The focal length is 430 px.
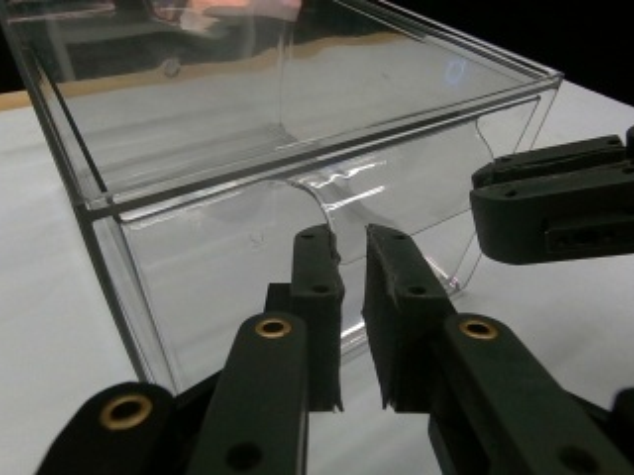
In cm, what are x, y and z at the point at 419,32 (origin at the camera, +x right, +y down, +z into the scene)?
(4.5, -9.1, 19.1)

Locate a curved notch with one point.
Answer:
[383,194]

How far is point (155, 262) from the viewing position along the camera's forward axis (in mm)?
88

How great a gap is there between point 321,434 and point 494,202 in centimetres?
10.7

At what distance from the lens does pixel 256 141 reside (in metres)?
0.32

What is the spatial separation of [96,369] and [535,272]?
0.741 feet

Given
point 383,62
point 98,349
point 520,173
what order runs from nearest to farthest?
1. point 520,173
2. point 98,349
3. point 383,62

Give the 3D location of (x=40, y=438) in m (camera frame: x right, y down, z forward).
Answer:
(-0.101, 0.073, 0.153)

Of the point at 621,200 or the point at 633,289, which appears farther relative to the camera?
the point at 633,289

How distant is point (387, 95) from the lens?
0.22 metres

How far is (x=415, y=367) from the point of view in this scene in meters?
0.07

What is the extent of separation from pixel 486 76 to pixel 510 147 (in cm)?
3.1

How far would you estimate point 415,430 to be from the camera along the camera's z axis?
0.552 ft

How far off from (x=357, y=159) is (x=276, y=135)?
0.758ft

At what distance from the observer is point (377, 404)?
17.5 cm

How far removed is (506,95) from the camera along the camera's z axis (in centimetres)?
13.2

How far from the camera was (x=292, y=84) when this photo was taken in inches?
11.92

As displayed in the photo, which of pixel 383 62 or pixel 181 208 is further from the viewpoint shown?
pixel 383 62
